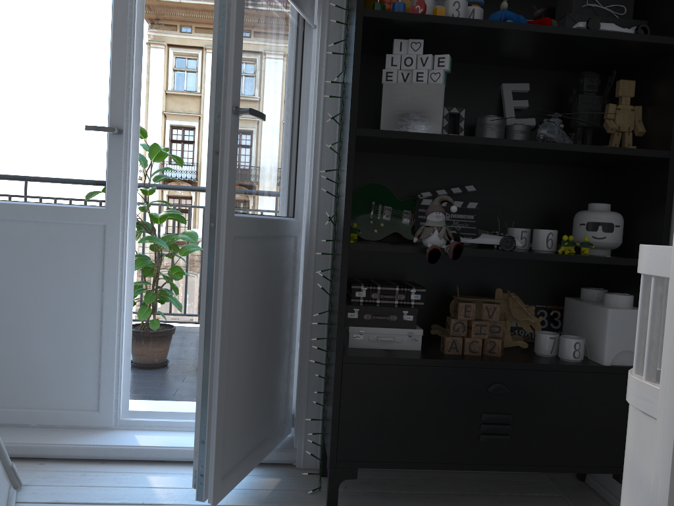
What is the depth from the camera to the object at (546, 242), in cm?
169.9
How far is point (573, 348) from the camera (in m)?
1.646
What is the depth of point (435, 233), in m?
1.505
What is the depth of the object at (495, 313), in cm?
182.7
